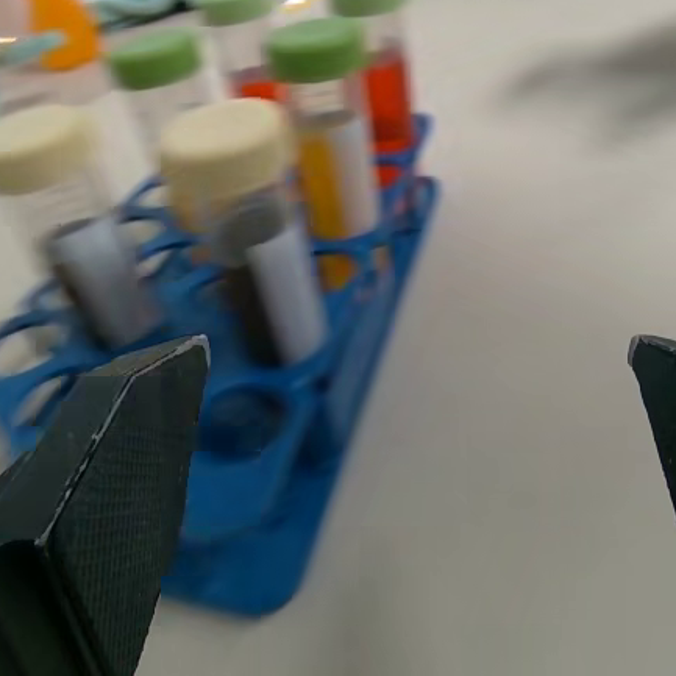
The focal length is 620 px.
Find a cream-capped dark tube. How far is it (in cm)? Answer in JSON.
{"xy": [33, 160], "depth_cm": 16.5}
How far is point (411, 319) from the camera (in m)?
0.257
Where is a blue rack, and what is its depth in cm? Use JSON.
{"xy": [247, 562], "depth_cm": 17.9}
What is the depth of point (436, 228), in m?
0.306
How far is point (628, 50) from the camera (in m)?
0.450
